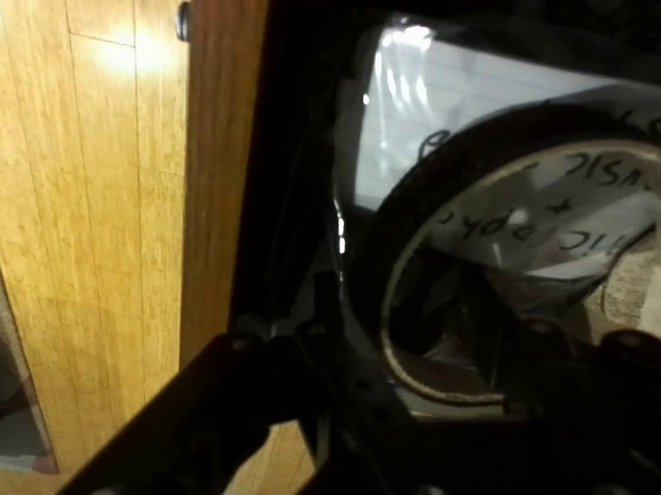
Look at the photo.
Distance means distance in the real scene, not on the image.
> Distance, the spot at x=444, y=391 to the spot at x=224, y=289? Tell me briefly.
Around 3.2 inches, point to point.
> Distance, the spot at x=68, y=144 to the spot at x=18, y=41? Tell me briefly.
Around 10.2 inches, point to point.
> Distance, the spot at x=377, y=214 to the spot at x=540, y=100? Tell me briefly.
Around 2.2 inches, point to point.
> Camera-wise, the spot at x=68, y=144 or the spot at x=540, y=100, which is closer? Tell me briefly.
Going with the spot at x=540, y=100.
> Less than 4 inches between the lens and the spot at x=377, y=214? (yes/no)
no
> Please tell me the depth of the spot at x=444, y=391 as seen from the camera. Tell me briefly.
About 6.8 inches from the camera.
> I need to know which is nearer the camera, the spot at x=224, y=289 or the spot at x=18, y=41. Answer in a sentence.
I'd say the spot at x=224, y=289.
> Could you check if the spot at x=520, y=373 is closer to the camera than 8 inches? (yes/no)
yes
